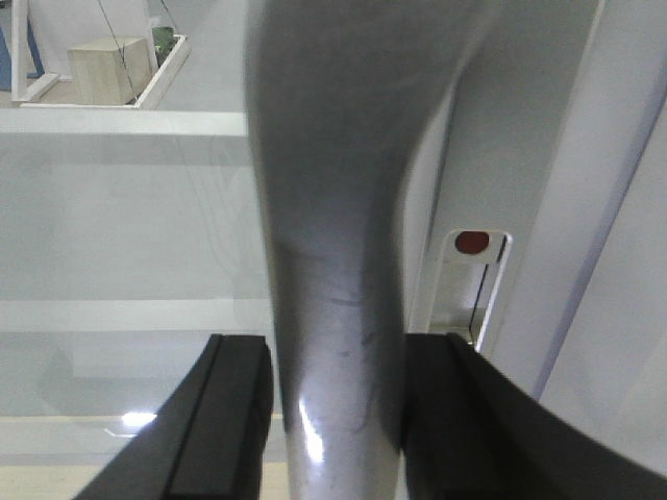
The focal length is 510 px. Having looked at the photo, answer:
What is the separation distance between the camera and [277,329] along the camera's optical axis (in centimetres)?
8.8

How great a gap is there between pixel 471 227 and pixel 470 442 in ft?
0.442

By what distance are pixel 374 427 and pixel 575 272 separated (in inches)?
6.67

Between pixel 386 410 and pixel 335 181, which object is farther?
pixel 386 410

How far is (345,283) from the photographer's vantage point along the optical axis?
0.075 meters

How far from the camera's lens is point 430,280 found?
0.218 meters

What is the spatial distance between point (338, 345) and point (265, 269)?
161 millimetres

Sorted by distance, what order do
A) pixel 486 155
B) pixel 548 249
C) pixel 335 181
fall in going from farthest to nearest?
pixel 548 249
pixel 486 155
pixel 335 181

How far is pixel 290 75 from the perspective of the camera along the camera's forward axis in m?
0.058

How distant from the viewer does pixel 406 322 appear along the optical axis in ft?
0.757

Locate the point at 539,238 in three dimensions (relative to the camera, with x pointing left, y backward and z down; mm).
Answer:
(-85, -215, 2)

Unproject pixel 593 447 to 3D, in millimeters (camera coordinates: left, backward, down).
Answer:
(-35, -70, 29)

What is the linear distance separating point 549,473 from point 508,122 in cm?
14.1

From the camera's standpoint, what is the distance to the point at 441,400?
3.33 inches

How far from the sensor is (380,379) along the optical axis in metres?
0.086

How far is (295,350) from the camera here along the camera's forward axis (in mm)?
86

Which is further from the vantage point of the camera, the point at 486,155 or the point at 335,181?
the point at 486,155

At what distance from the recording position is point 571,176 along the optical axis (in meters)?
0.202

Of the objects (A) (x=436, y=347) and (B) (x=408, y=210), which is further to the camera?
(B) (x=408, y=210)

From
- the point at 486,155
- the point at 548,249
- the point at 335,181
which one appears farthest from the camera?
the point at 548,249

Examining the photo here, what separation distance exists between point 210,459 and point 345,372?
0.97 inches

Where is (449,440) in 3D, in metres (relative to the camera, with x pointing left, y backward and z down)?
(-0.017, -0.075, 0.030)

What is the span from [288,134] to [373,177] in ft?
0.039
